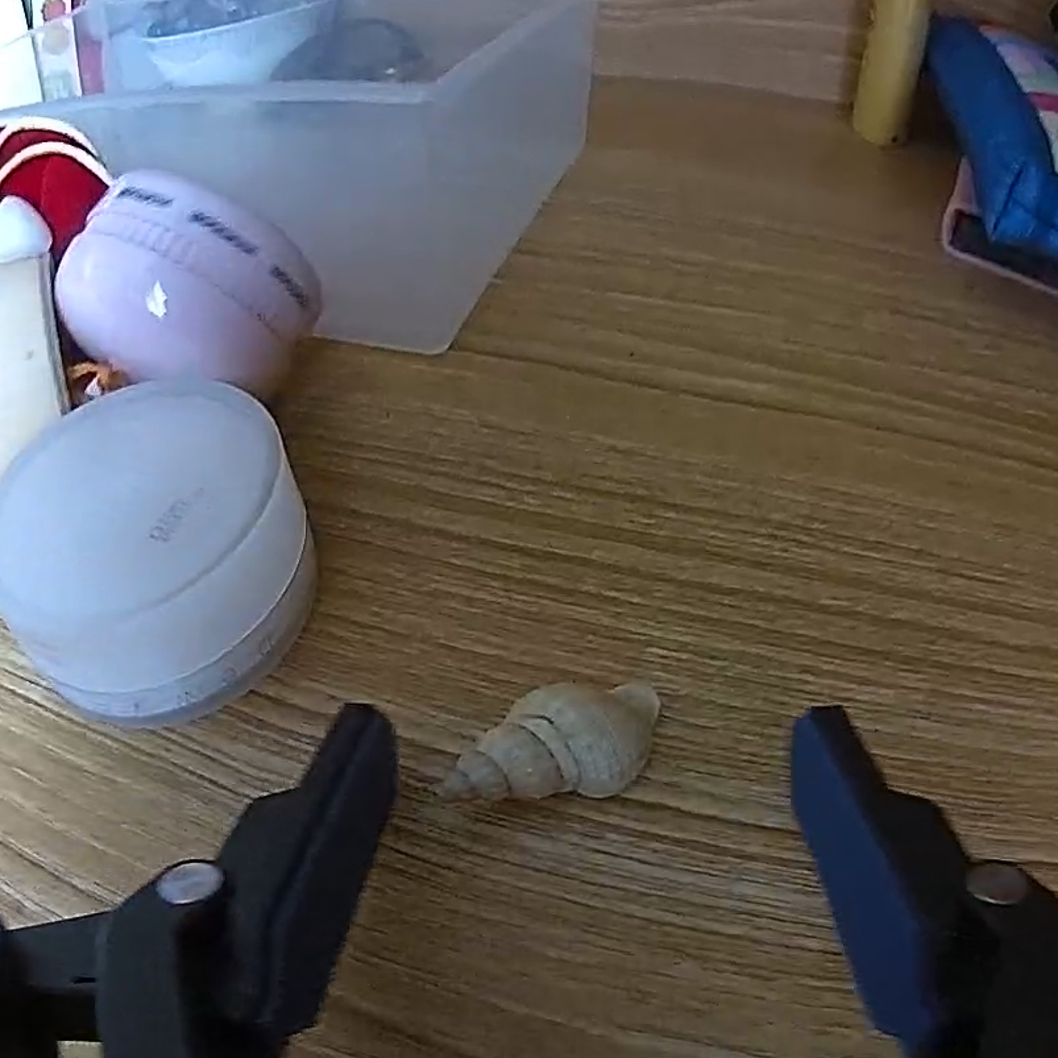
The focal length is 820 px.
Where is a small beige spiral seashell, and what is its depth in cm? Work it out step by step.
Position in the image: (555, 741)
Opposite edges: (472, 741), (651, 741)
Span in the image = 651 - 472 = 179 px
Physical span ≈ 2.9 cm
Depth = focal length × physical span / span in the image = 820 × 2.9 / 179 = 13.3 cm
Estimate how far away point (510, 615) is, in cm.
15.0
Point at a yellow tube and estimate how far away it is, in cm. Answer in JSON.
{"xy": [897, 36], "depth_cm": 28.0}
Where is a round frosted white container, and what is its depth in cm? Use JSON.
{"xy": [146, 550], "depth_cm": 11.9}
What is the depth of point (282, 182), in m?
0.17
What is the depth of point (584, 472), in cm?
17.6
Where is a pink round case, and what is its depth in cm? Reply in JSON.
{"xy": [186, 286], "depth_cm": 13.8}
